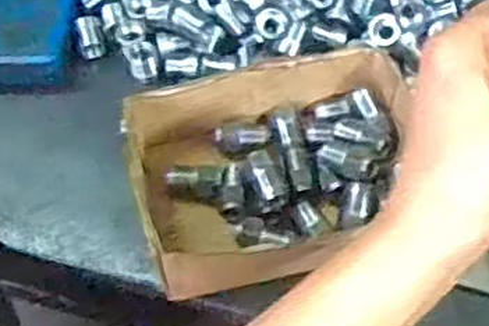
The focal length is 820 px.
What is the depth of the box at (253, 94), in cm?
48.7
